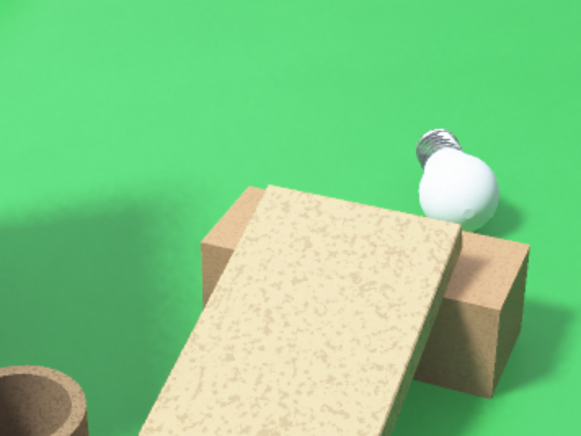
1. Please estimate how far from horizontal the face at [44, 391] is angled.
90 degrees
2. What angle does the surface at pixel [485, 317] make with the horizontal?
90 degrees
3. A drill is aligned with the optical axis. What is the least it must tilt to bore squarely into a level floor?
59 degrees
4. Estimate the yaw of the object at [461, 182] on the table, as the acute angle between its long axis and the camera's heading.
8 degrees
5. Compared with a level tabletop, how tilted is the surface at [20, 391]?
90 degrees
